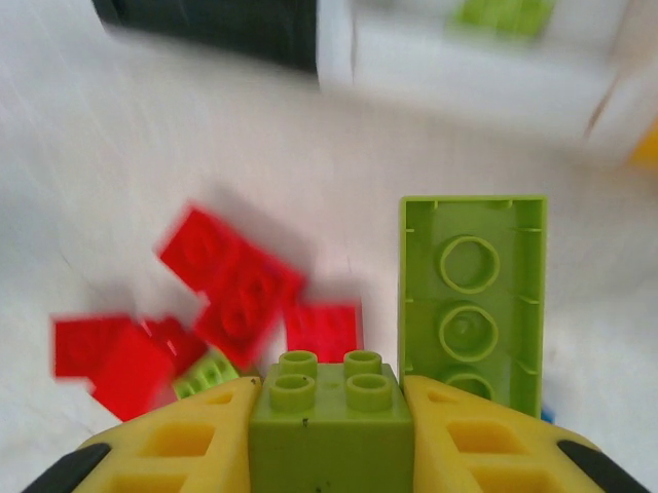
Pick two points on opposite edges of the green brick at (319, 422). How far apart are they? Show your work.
Actual size ~ 2.9 cm
Edges: (251, 422), (411, 422)
Size in pixels = 411 - 251 = 160 px
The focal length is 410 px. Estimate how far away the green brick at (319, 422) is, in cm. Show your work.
Depth = focal length * actual size / size in pixels = 410 * 2.9 / 160 = 7.4 cm
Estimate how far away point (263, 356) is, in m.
0.199
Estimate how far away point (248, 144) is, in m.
0.211
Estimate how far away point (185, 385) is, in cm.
18.7
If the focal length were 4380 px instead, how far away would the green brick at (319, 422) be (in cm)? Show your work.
Depth = focal length * actual size / size in pixels = 4380 * 2.9 / 160 = 79.4 cm
